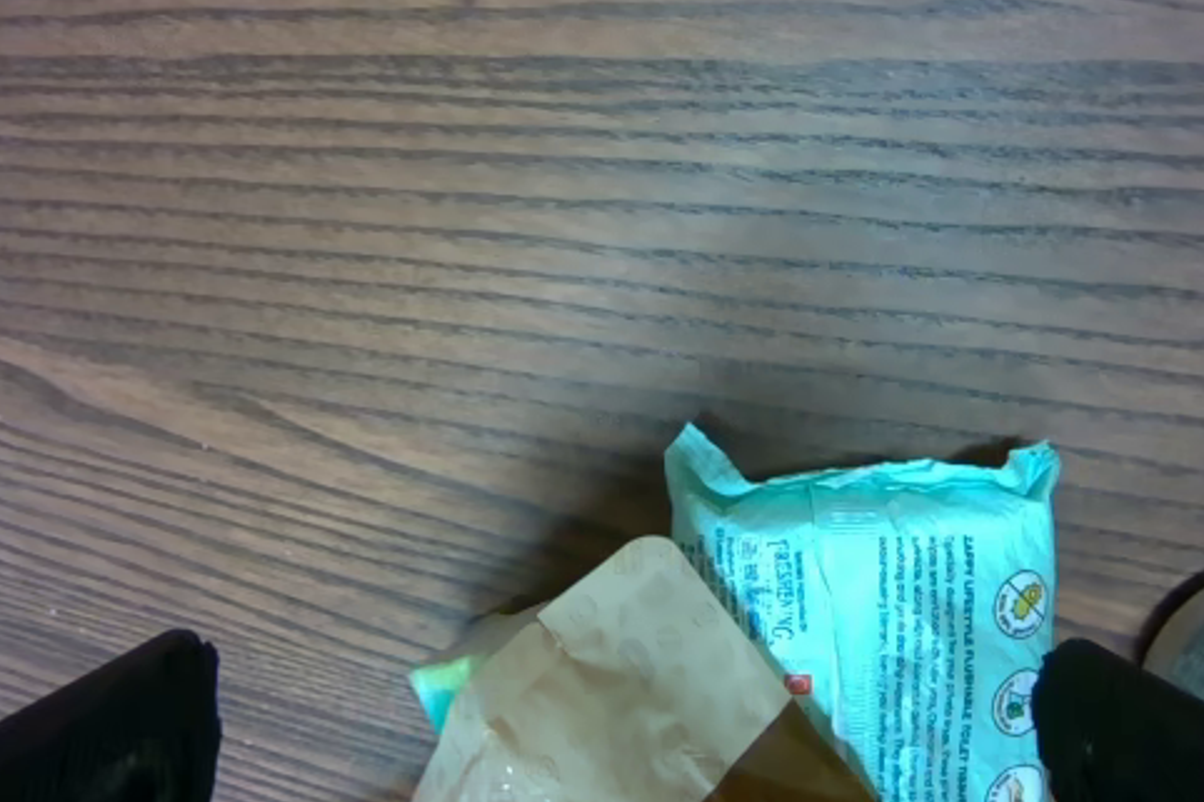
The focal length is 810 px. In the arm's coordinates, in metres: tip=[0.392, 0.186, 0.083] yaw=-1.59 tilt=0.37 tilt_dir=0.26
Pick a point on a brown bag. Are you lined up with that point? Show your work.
Brown bag: at (613, 710)
Going straight down, the gripper lands at: (684, 549)
Offset right in the picture ≈ -0.011 m
Offset up in the picture ≈ -0.026 m
Picture right, in the arm's axes = (cos(yaw), sin(yaw)) = (cos(-1.59), sin(-1.59)) = (-0.019, -1.000)
Picture up, in the arm's axes = (-sin(yaw), cos(yaw)) = (1.000, -0.019)
Move = offset right * picture right + offset up * picture up = -0.011 * (-0.019, -1.000) + (-0.026) * (1.000, -0.019) = (-0.026, 0.011) m
New position = tip + move = (0.392, 0.186) + (-0.026, 0.011) = (0.366, 0.197) m
Distance to move = sqrt((-0.026)^2 + 0.011^2) = 0.028 m
Lined up (within 0.02 m)? 0.028 >= 0.02, so no
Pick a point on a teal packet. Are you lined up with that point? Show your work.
Teal packet: at (910, 588)
Going straight down, the gripper lands at: (684, 549)
Offset right in the picture ≈ 0.041 m
Offset up in the picture ≈ -0.006 m
Picture right, in the arm's axes = (cos(yaw), sin(yaw)) = (cos(-1.59), sin(-1.59)) = (-0.019, -1.000)
Picture up, in the arm's axes = (-sin(yaw), cos(yaw)) = (1.000, -0.019)
Move = offset right * picture right + offset up * picture up = 0.041 * (-0.019, -1.000) + (-0.006) * (1.000, -0.019) = (-0.007, -0.041) m
New position = tip + move = (0.392, 0.186) + (-0.007, -0.041) = (0.385, 0.145) m
Distance to move = sqrt((-0.007)^2 + (-0.041)^2) = 0.042 m
Lined up (within 0.02 m)? 0.042 >= 0.02, so no
